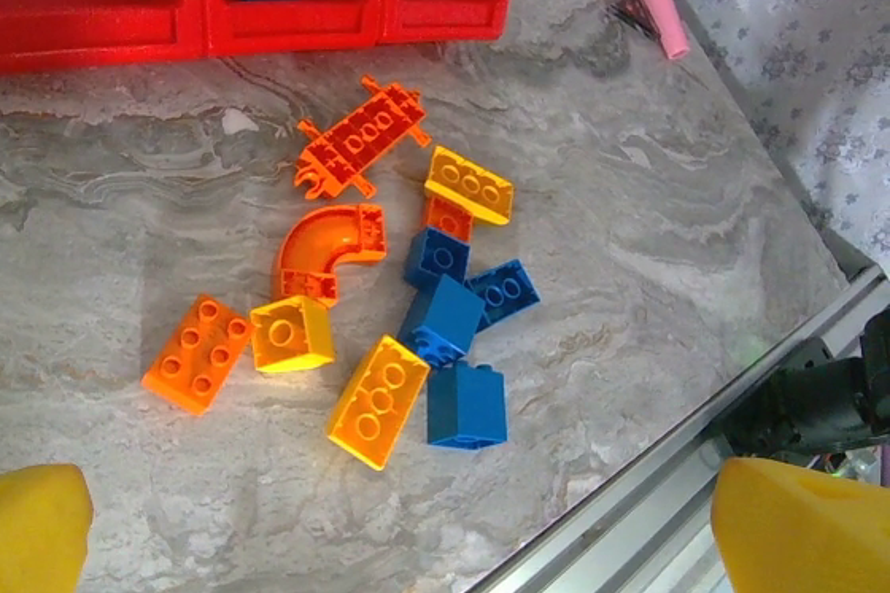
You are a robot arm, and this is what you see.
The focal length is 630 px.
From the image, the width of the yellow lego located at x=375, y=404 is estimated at 4 centimeters.
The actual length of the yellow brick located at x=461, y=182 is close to 6 centimeters.
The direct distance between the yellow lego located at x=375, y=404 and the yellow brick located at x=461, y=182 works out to 16 centimeters.
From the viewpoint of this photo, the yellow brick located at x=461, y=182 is 41 centimeters away.
